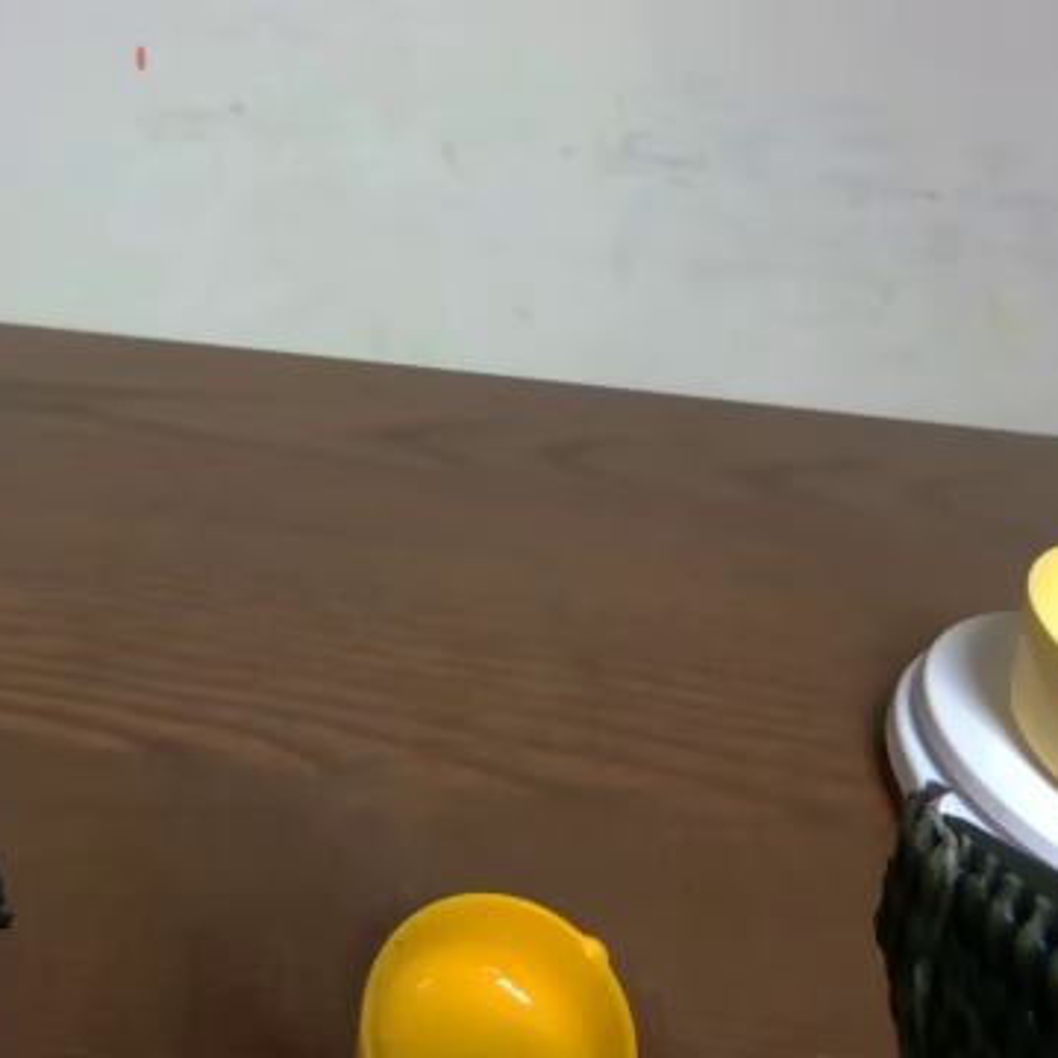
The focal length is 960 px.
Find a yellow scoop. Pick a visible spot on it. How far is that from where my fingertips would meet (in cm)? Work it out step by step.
Where the fingertips would meet: pixel (438, 869), depth ~ 9.5 cm
Yellow scoop: pixel (489, 974), depth ~ 23.7 cm
Forward = object depth - fingertip depth = 23.7 - 9.5 = 14.2 cm
Right of the fingertips ~ 1.1 cm
Down from the fingertips ~ 7.7 cm
Total distance = sqrt(forward**2 + right**2 + down**2) = sqrt(14.2**2 + 1.1**2 + 7.7**2) = 16.2 cm
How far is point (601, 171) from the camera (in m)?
0.537
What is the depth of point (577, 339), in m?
0.591
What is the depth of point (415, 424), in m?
0.539
